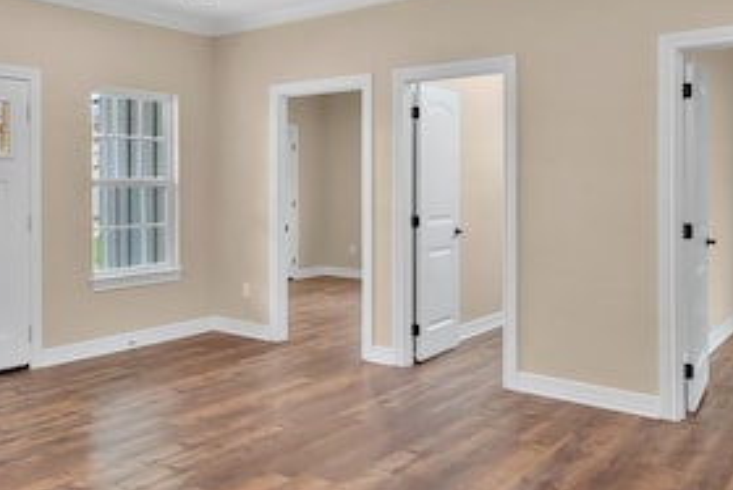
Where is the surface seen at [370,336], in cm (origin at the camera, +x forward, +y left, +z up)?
(569, 2, -67)

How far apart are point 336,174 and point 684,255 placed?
259 inches

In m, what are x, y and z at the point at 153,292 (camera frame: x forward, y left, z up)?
(5.97, 1.80, -0.38)

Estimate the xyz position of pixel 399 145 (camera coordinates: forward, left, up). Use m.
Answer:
(5.39, -0.19, 0.73)

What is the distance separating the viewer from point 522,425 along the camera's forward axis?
4.37 meters

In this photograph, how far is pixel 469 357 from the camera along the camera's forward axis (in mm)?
5864

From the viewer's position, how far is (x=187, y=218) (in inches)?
246

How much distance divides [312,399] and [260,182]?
7.28ft

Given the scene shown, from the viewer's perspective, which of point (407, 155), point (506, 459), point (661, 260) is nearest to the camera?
point (506, 459)

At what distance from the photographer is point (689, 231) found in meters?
4.59

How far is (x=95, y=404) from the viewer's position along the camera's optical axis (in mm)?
4313

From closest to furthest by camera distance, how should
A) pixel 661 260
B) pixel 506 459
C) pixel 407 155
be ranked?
pixel 506 459 → pixel 661 260 → pixel 407 155

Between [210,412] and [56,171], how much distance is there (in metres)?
2.20

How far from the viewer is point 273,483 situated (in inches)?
132

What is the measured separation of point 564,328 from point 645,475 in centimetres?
128

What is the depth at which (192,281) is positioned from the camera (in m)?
6.35

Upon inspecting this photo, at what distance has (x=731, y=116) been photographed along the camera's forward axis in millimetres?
7086

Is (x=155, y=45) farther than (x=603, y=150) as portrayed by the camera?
Yes

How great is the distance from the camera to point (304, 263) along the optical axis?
1069 centimetres

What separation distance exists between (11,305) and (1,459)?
68.6 inches

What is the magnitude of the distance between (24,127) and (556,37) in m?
3.60

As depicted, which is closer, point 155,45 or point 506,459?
point 506,459

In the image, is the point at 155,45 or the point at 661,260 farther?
the point at 155,45
